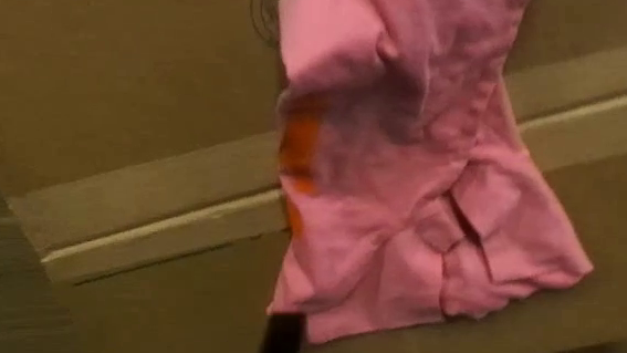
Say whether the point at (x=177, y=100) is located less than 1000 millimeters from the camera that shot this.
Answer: yes
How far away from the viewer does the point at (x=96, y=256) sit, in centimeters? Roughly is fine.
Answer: 56 centimeters
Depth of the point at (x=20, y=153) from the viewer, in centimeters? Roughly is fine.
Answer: 53 centimeters
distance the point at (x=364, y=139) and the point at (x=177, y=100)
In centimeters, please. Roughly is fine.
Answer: 12 centimeters
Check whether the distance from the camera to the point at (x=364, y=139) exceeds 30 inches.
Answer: no
